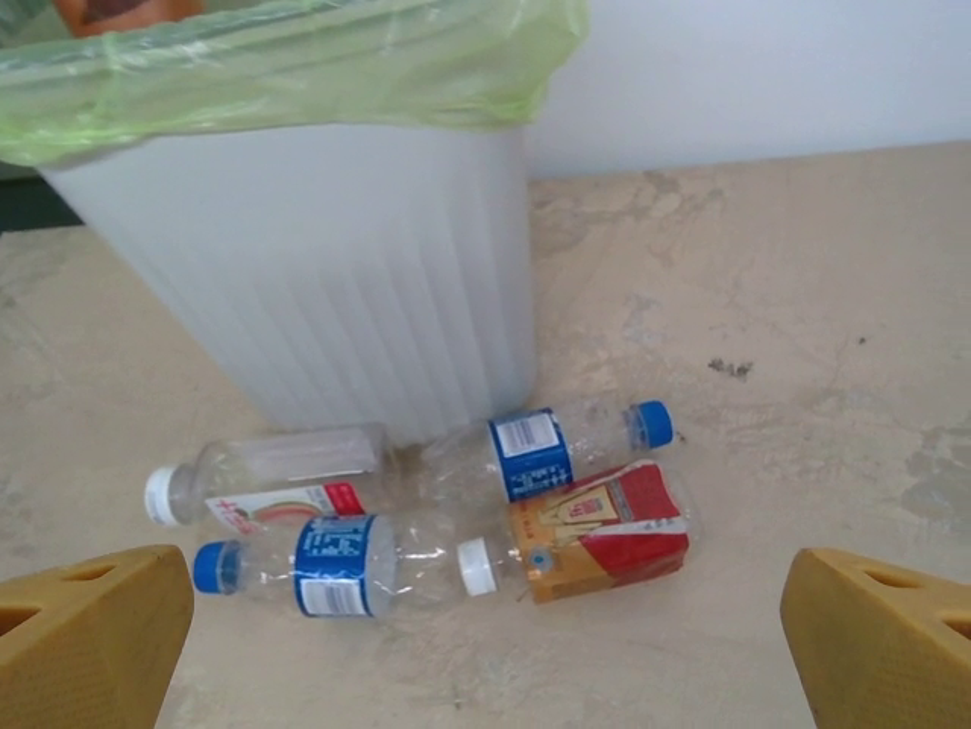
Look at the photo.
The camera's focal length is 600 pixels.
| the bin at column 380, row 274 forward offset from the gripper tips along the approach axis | 20.6 centimetres. |
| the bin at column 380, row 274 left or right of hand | Left. |
